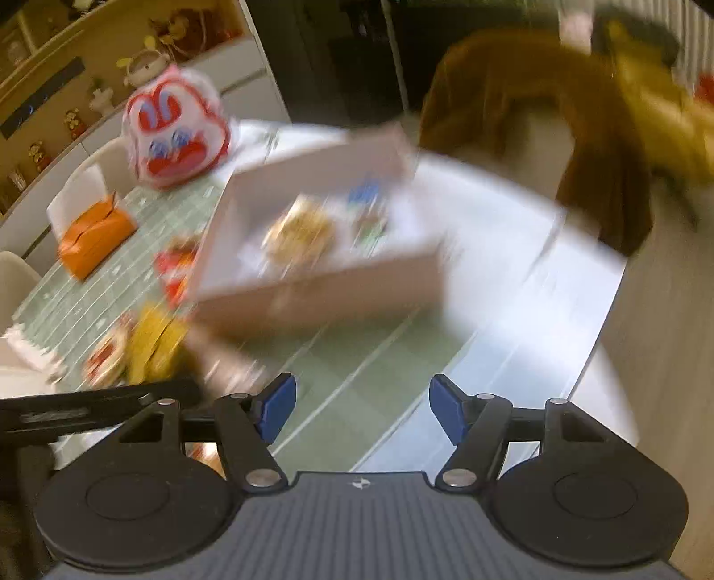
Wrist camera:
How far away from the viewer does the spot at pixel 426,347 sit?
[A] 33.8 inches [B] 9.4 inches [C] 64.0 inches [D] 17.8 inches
B
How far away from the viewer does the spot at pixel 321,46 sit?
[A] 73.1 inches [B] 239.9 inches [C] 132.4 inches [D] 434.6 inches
A
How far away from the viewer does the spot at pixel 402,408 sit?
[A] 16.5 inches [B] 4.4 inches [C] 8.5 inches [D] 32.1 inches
C
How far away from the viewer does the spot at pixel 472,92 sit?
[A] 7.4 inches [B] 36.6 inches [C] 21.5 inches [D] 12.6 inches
C
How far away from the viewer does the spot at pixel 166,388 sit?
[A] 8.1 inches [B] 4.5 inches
A
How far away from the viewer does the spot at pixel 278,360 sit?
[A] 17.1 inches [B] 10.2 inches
B
